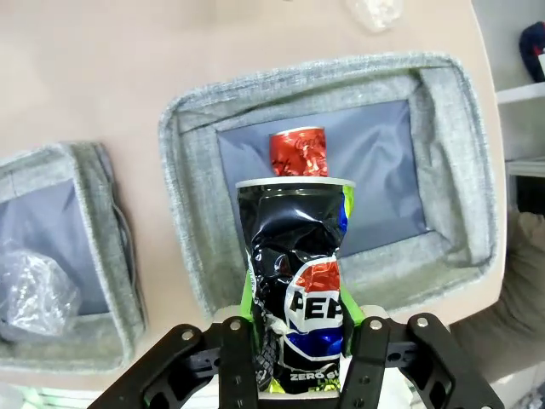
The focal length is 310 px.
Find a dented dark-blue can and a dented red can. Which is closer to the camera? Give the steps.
Dented dark-blue can: at (294, 276), depth ~ 11.0 cm
Dented red can: at (298, 152), depth ~ 25.8 cm
Compare the depths: 11.0 < 25.8
Answer: dented dark-blue can
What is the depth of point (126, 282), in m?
0.27
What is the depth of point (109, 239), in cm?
25.5
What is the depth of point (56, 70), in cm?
26.3
